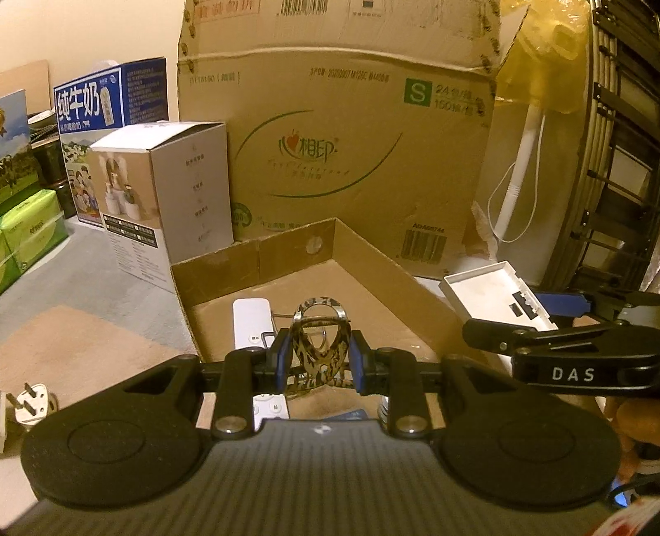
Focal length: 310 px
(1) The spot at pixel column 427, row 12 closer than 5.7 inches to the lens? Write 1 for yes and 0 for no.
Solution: 0
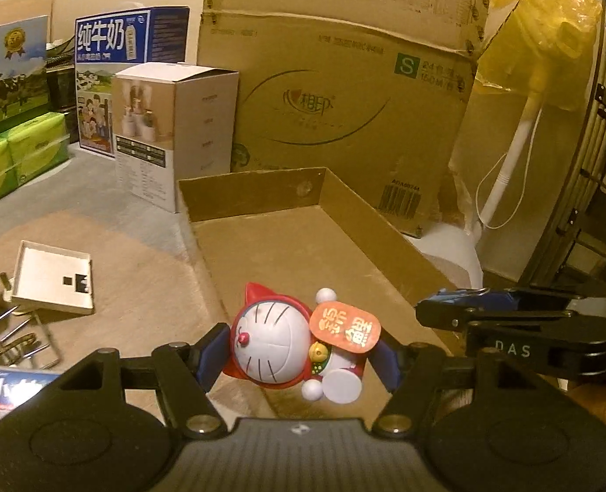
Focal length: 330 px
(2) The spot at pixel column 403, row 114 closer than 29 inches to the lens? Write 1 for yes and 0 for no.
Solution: 1
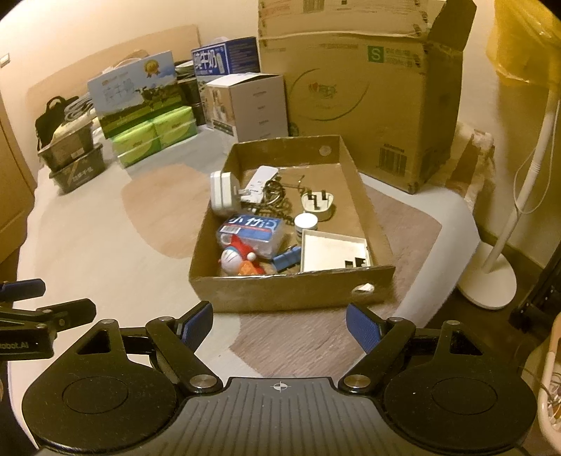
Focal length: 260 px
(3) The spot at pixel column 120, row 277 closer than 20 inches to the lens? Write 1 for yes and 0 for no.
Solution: 1
